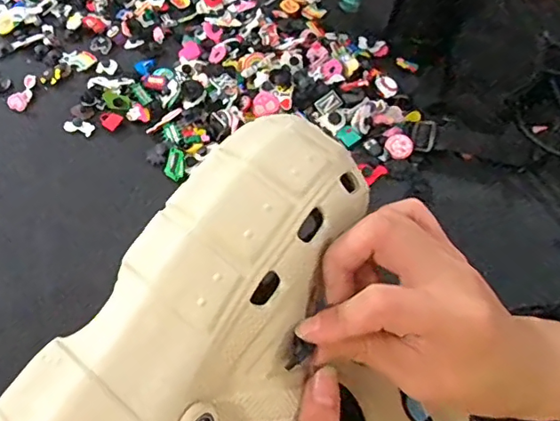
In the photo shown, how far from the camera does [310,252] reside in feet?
0.83

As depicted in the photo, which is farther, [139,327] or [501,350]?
[501,350]

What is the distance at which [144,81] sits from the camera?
1.853 ft

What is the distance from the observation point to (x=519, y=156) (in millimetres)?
573

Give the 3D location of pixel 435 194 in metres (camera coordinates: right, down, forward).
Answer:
(0.148, -0.019, 0.557)

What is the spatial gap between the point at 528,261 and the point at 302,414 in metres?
0.36

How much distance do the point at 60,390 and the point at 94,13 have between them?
1.853 ft

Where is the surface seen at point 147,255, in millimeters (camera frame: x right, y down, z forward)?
(-61, 20, 227)

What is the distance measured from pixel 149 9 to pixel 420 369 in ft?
1.88

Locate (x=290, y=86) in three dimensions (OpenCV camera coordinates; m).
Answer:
(0.008, -0.139, 0.572)

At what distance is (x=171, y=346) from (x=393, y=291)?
100mm

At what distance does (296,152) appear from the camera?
0.26m

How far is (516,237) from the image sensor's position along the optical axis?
547mm

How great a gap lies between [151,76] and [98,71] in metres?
0.08

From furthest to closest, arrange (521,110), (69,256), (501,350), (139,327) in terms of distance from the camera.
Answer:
1. (521,110)
2. (69,256)
3. (501,350)
4. (139,327)

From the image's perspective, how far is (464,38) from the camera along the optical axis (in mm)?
627

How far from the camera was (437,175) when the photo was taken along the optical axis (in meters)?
0.56

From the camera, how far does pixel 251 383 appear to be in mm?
245

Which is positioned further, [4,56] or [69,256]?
[4,56]

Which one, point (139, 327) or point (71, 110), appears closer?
point (139, 327)

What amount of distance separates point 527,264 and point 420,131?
0.16m

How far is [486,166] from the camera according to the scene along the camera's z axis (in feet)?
1.87

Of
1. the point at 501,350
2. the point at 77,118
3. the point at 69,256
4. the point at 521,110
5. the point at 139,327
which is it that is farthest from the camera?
the point at 521,110
